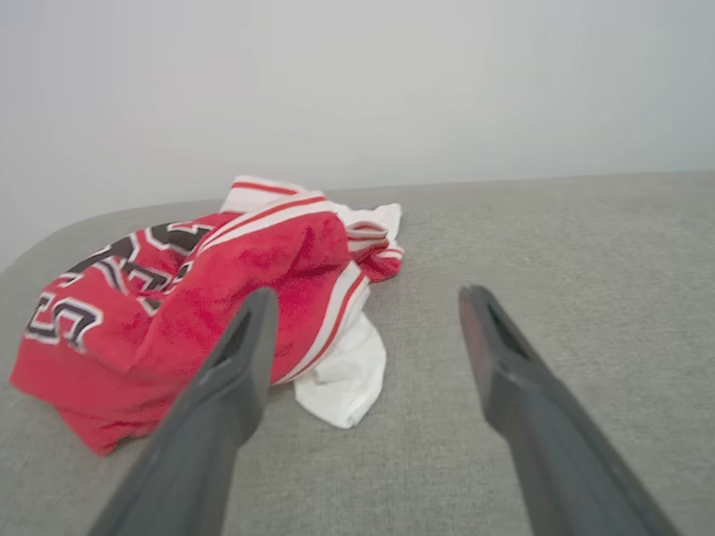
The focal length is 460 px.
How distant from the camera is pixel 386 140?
618 mm

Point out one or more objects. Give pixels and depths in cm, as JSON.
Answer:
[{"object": "garment", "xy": [168, 317], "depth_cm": 19.9}]

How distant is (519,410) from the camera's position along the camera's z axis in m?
0.075

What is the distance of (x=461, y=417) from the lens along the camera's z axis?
234 millimetres

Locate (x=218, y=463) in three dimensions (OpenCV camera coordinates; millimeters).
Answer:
(-21, 30, 73)

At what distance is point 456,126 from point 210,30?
334 mm

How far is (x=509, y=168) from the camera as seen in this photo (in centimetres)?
65.2

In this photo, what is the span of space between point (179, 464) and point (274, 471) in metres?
0.174

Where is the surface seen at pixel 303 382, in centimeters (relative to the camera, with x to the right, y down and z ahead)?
(-3.0, 6.2, 25.7)

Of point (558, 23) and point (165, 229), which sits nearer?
point (165, 229)

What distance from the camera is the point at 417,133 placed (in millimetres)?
614

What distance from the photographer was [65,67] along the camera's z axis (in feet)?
1.788

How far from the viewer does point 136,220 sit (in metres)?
0.479

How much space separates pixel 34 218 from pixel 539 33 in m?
0.744

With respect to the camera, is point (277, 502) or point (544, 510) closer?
point (544, 510)

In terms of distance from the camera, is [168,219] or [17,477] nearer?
[17,477]

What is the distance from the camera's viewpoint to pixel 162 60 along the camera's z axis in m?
0.544

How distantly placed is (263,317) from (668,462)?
0.691ft
